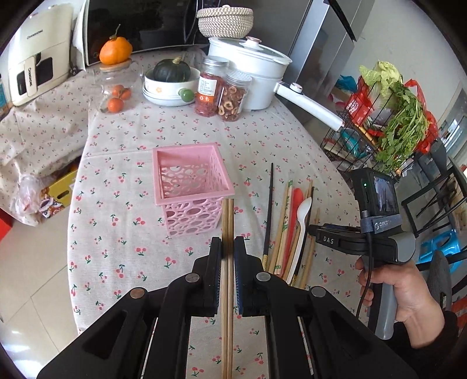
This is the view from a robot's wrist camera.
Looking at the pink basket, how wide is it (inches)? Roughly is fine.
Close to 3 inches.
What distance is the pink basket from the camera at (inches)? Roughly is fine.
The pink basket sits about 10 inches away.
